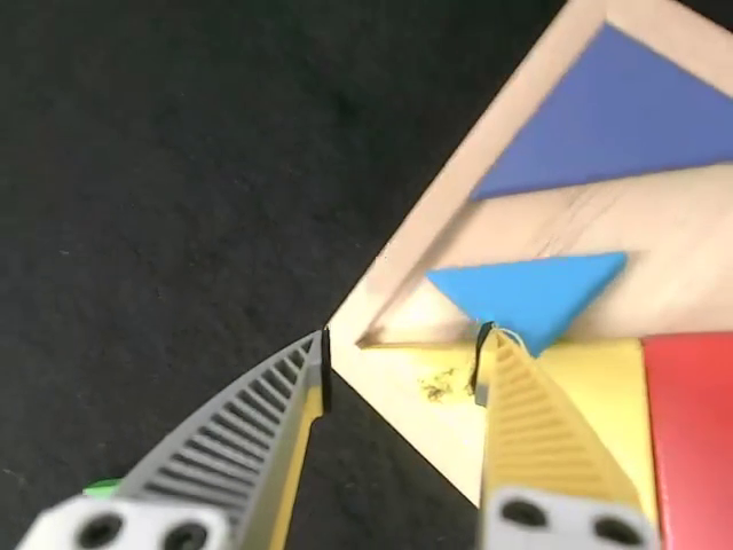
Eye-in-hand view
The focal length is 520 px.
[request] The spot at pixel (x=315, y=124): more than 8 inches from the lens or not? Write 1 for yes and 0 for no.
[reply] 0
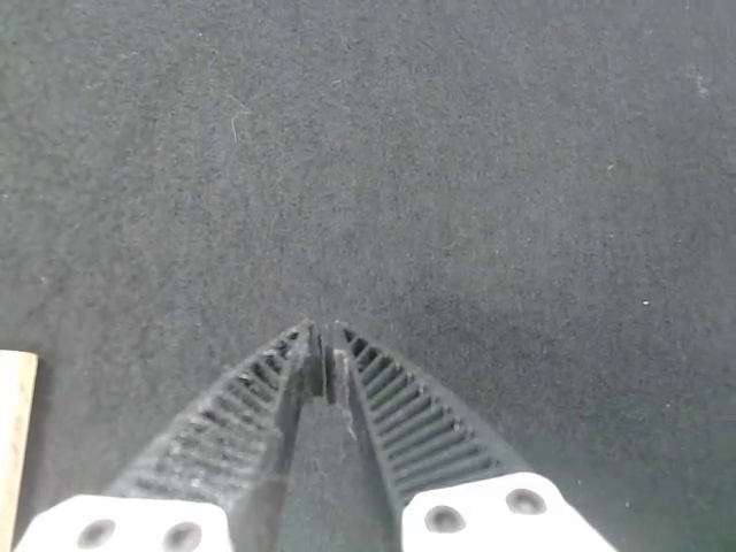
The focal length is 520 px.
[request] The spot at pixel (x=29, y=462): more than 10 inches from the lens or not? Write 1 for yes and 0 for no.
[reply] 0
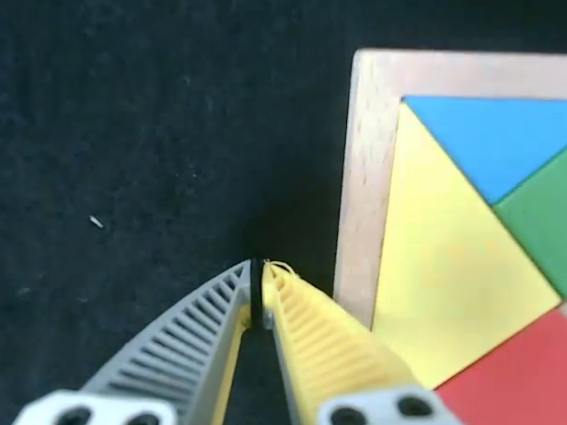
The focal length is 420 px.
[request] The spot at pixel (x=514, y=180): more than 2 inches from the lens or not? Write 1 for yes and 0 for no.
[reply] 1
